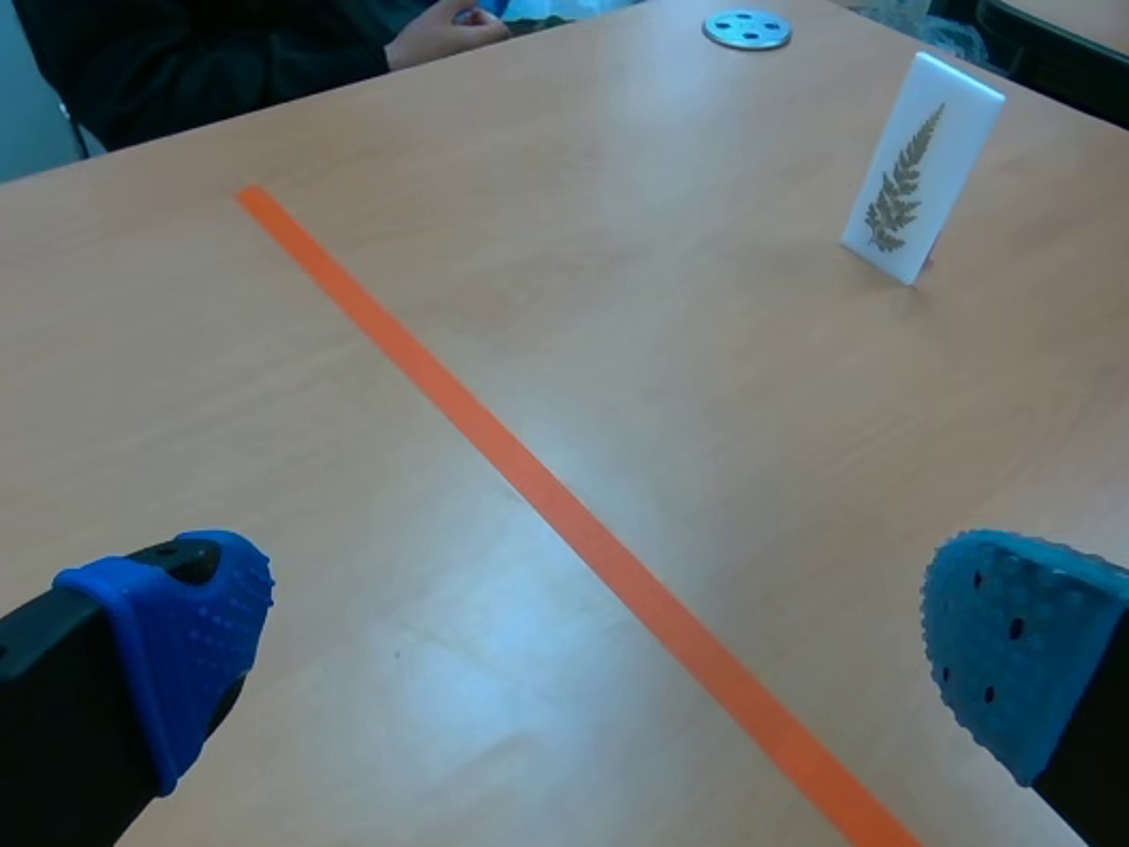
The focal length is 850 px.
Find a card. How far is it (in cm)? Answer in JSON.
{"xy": [920, 172], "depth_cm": 46.9}
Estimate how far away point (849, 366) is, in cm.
45.8
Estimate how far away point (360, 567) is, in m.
0.366
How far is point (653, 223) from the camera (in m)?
0.531
